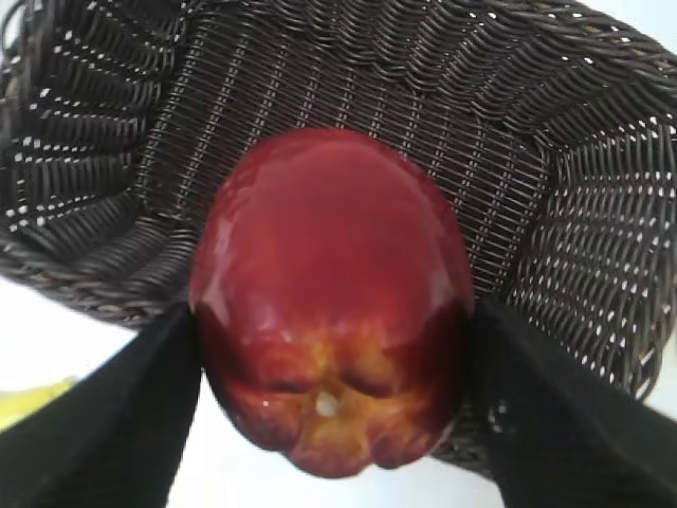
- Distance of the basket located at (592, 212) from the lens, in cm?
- Approximately 25.1 cm.
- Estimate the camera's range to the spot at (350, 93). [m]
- The camera is 0.274 m from the spot at (350, 93).
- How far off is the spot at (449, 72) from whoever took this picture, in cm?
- The spot at (449, 72) sits about 25.6 cm away.
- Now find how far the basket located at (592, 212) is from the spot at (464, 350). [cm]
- Around 16.8 cm.
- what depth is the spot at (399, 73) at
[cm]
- The spot at (399, 73) sits about 26.6 cm away.
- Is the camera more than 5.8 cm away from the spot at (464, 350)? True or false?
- True
